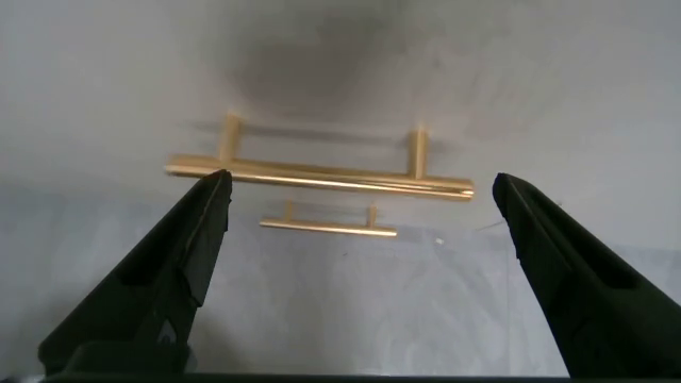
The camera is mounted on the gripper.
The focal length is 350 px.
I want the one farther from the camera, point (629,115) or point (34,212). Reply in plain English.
As for point (629,115) and point (34,212), the farther away is point (34,212).
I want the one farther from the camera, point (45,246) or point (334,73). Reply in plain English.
As for point (45,246) and point (334,73), the farther away is point (45,246).
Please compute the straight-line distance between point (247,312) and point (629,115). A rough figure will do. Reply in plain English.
Taking depth into account, point (247,312) and point (629,115) are 553 millimetres apart.
